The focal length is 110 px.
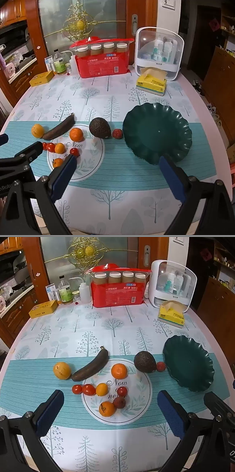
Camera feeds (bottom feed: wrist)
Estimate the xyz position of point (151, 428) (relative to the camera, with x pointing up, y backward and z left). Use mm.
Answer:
(-189, -234, -93)

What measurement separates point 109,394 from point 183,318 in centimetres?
47.6

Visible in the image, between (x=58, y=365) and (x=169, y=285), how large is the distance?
2.108 feet

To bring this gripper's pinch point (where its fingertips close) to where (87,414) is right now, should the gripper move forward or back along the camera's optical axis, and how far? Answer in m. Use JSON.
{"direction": "forward", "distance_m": 0.124}

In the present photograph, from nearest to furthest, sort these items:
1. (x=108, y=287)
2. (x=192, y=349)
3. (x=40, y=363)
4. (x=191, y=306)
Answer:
(x=40, y=363) < (x=192, y=349) < (x=108, y=287) < (x=191, y=306)

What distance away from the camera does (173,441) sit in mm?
204

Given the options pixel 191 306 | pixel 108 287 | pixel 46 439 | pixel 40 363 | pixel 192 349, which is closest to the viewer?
pixel 46 439

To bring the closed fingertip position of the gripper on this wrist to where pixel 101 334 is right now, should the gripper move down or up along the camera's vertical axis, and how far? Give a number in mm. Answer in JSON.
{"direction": "up", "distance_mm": 119}

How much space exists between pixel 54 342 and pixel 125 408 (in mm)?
364

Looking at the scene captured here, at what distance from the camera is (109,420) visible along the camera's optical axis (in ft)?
0.809

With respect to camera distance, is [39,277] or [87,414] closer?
[87,414]

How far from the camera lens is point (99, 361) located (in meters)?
0.323

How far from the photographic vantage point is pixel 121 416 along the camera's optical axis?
0.834 ft

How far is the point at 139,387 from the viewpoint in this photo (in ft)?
0.999

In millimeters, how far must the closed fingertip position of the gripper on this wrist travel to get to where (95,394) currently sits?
181

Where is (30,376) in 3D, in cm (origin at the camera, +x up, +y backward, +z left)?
(-7.7, -30.3, 31.1)

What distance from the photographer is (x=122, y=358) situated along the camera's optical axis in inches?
14.33

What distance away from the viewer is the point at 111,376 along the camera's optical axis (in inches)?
12.73

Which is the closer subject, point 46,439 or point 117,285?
point 46,439

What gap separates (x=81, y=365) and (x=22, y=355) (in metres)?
0.305

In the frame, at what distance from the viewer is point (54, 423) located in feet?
0.741

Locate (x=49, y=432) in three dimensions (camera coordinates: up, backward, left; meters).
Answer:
(-0.213, -0.207, 0.185)

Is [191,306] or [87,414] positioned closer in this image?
[87,414]

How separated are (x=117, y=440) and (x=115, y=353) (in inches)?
10.58

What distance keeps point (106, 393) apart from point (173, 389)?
0.205 m

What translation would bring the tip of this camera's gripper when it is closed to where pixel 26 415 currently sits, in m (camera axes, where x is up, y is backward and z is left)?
(-0.006, 0.075, 0.059)

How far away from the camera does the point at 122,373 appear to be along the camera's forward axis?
0.980ft
